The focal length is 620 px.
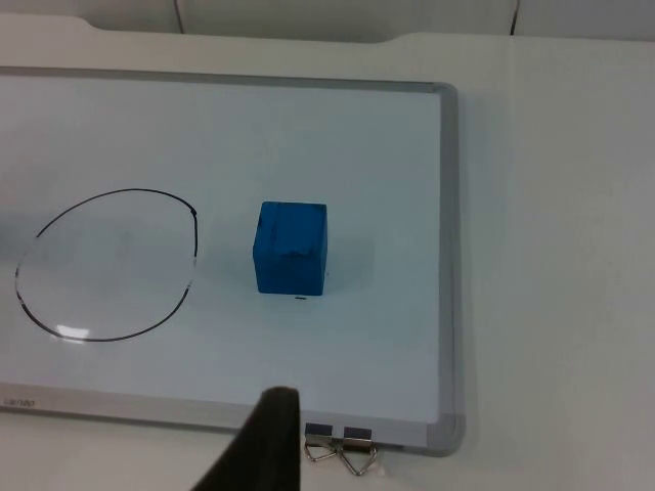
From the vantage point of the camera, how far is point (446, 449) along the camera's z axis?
39.7 centimetres

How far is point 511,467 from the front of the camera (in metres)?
0.39

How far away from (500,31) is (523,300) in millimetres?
393

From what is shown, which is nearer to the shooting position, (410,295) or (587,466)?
(587,466)

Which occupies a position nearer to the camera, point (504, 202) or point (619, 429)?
point (619, 429)

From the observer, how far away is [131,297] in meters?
0.48

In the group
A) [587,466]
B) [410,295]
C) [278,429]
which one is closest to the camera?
[278,429]

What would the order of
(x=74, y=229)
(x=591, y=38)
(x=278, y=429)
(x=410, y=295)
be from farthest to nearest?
(x=591, y=38) > (x=74, y=229) > (x=410, y=295) > (x=278, y=429)

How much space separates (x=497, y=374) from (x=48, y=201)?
1.334ft

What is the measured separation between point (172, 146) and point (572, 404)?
41.4 centimetres

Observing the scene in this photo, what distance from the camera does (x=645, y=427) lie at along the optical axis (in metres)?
0.41

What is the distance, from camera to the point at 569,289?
47.9 cm

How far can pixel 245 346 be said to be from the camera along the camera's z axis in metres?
0.45

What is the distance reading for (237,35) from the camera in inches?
30.67

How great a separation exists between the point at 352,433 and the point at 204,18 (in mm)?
574

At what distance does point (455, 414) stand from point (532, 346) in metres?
0.08

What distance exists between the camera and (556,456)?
1.298 feet

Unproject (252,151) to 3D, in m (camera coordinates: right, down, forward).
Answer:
(-0.070, -0.106, 0.590)

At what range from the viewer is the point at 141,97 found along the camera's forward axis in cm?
65.2

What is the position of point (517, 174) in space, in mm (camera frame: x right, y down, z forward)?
(172, -80, 564)

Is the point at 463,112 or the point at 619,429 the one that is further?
the point at 463,112

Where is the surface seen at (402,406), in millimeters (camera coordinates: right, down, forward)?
(51, 96, 416)

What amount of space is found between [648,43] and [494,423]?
509 millimetres
